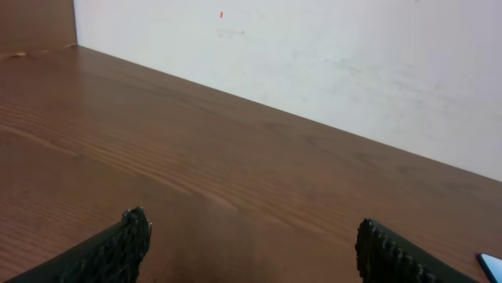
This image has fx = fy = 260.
Gripper needs to go left or right to reach the phone?
=> Right.
How far forward must the end effector still travel before its fingertips come level with the phone, in millimetres?
=> 171mm.
From what the wrist cam shows, up or down to be dead-on the phone?
=> Down.
